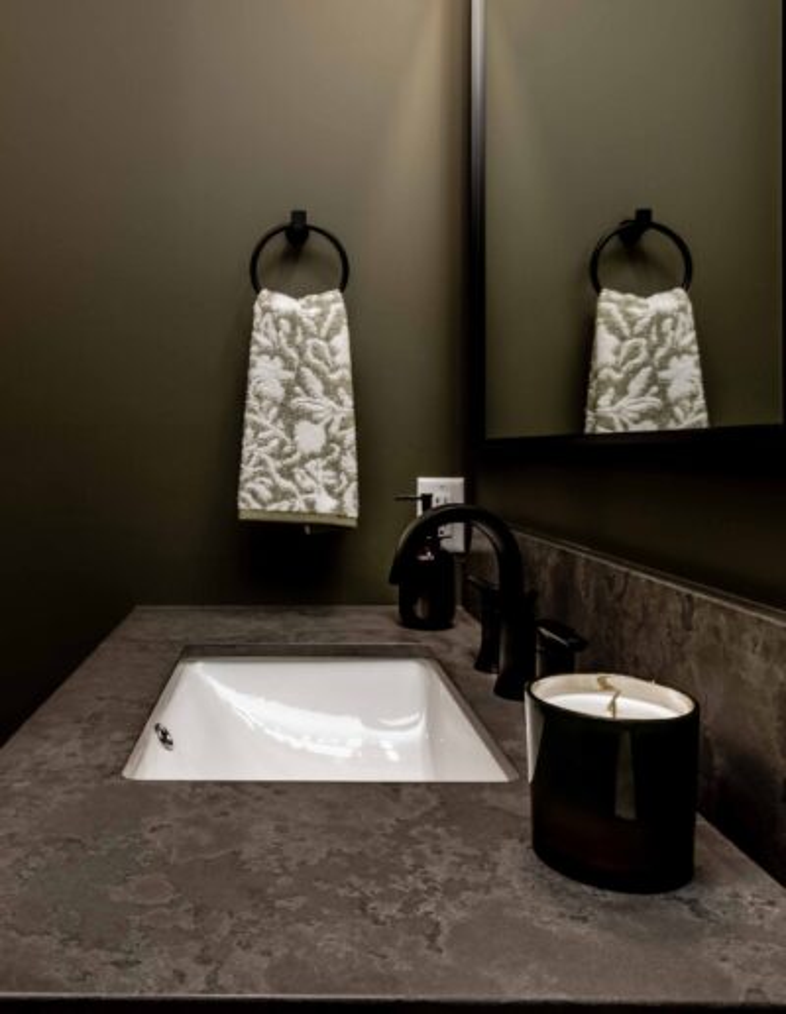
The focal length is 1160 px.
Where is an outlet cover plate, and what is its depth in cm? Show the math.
Position in the image: (441, 498)
Endpoints: (437, 478), (458, 551)
Span in the image = √((458 - 437)² + (551 - 478)²) = 76 px
Real span ≈ 11.2 cm
Distance = focal length × real span / span in the image = 1160 × 11.2 / 76 = 170.9 cm
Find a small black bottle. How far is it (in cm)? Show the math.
Position in the image: (429, 584)
Endpoints: (427, 629), (429, 494)
Span in the image = √((429 - 427)² + (629 - 494)²) = 135 px
Real span ≈ 18.0 cm
Distance = focal length × real span / span in the image = 1160 × 18.0 / 135 = 154.7 cm
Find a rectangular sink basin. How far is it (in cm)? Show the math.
Position in the image: (313, 722)
Endpoints: (148, 722), (486, 733)
Span in the image = √((486 - 148)² + (733 - 722)²) = 338 px
Real span ≈ 39.0 cm
Distance = focal length × real span / span in the image = 1160 × 39.0 / 338 = 133.8 cm
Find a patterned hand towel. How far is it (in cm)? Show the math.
Position in the image: (299, 413)
Endpoints: (299, 299), (301, 523)
Span in the image = √((301 - 299)² + (523 - 299)²) = 224 px
Real span ≈ 31.3 cm
Distance = focal length × real span / span in the image = 1160 × 31.3 / 224 = 162.1 cm
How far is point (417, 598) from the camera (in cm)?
156.0
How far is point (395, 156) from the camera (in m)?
1.717
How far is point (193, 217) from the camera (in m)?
1.695
